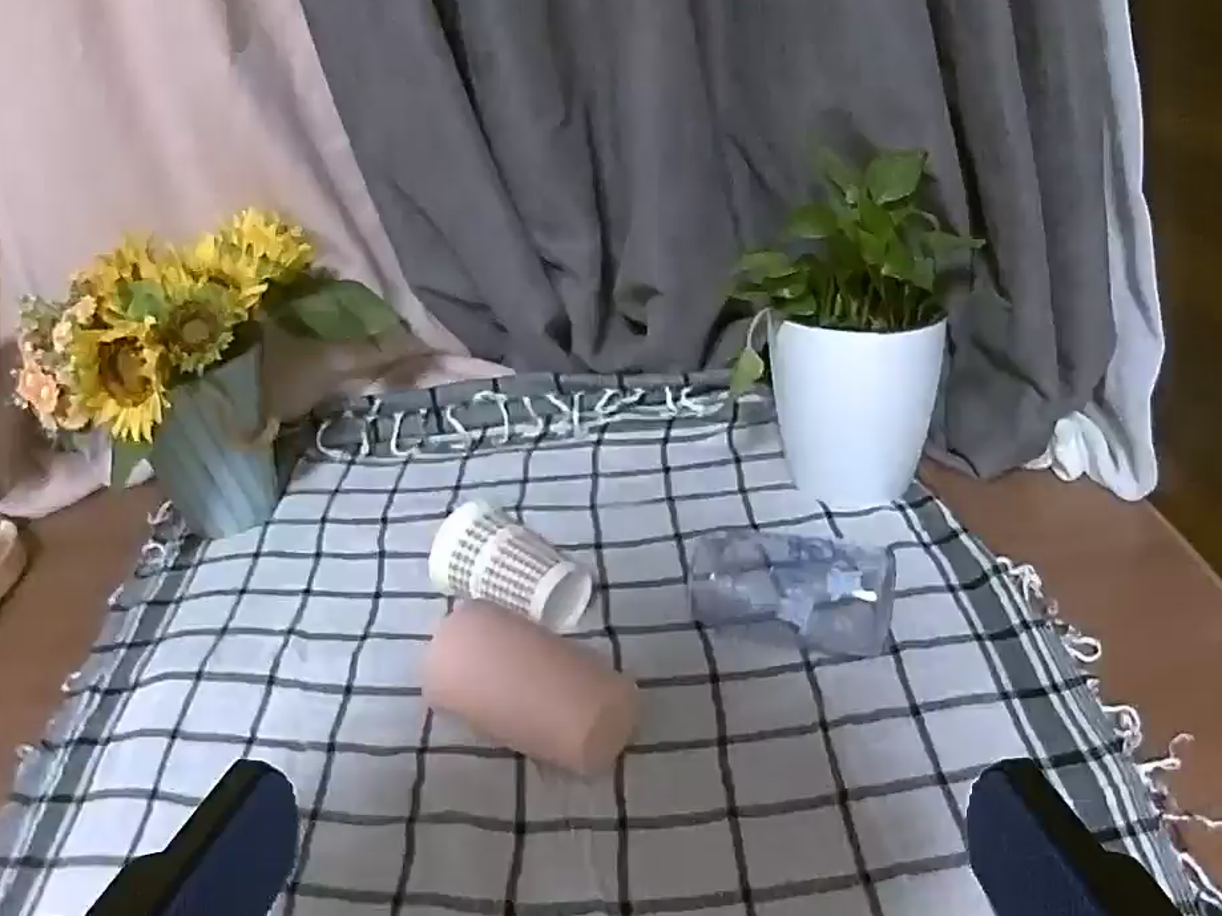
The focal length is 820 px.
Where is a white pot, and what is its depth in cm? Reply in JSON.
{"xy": [853, 418], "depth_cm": 58.4}
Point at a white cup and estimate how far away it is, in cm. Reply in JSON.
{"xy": [507, 564], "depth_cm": 51.9}
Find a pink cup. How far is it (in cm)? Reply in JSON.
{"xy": [529, 690], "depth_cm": 41.7}
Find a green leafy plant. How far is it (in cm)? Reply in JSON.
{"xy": [853, 251], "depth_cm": 54.3}
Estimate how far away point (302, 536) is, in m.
0.668
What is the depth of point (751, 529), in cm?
62.0
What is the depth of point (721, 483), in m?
0.681
